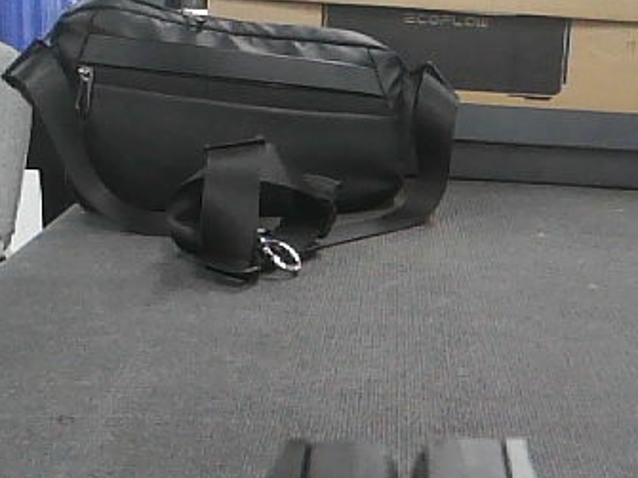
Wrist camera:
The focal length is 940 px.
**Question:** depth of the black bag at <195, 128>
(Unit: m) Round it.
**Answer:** 0.73 m

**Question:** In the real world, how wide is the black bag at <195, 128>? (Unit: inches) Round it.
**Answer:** 13 in

